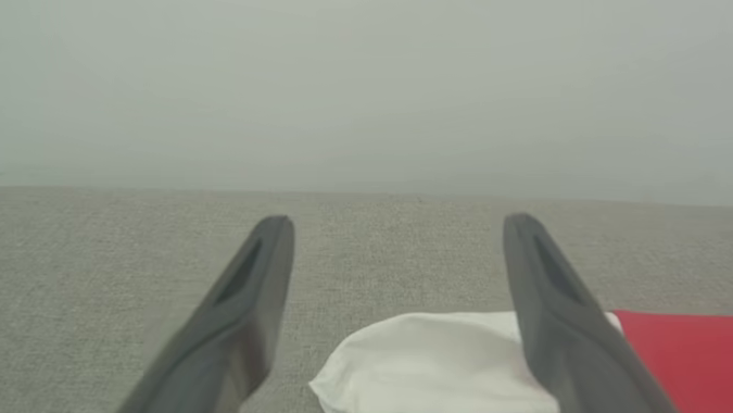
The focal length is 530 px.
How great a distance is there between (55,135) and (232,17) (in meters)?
0.228

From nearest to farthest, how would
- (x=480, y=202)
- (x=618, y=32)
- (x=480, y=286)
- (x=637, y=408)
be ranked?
(x=637, y=408)
(x=480, y=286)
(x=480, y=202)
(x=618, y=32)

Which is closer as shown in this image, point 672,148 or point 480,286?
point 480,286

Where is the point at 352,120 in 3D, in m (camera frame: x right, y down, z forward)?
(-0.015, -0.093, 0.566)

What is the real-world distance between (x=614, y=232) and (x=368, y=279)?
7.38 inches

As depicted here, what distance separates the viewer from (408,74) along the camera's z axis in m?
0.540

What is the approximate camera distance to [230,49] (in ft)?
1.726

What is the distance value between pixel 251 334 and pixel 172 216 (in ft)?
0.999

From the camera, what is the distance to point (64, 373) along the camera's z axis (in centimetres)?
23.8

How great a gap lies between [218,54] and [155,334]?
13.58 inches

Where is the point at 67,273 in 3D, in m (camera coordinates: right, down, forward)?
(-0.161, 0.036, 0.300)

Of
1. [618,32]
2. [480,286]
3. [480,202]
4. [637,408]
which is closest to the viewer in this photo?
[637,408]

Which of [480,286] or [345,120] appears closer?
[480,286]

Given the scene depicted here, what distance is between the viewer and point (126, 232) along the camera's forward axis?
0.343 meters

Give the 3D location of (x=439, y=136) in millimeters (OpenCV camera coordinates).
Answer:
(79, -78, 576)

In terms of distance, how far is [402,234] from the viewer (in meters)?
0.349

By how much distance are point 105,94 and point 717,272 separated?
559 millimetres

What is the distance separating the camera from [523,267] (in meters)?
0.089

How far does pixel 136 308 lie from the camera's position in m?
0.276

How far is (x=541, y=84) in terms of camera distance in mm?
548

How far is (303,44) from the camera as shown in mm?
524

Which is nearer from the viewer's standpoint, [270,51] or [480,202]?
[480,202]

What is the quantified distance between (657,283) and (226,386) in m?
0.304
